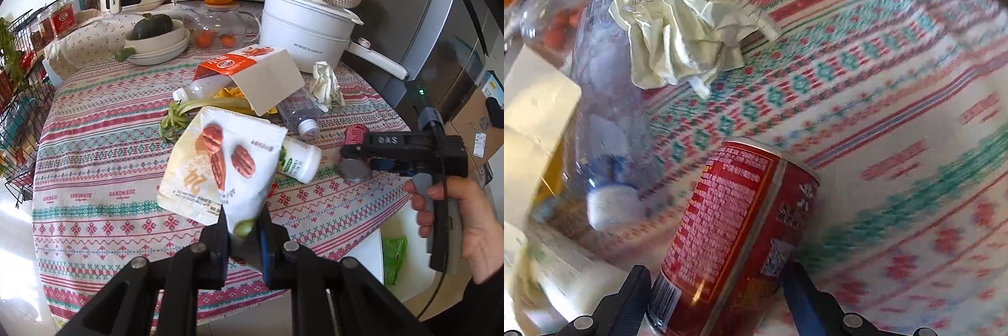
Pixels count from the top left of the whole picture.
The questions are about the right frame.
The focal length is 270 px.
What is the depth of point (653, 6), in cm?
12.8
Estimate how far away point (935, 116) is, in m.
0.106
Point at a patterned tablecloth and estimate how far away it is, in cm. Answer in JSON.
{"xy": [913, 119], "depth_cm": 11.2}
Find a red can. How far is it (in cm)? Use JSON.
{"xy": [738, 225], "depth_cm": 9.5}
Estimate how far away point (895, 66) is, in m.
0.120
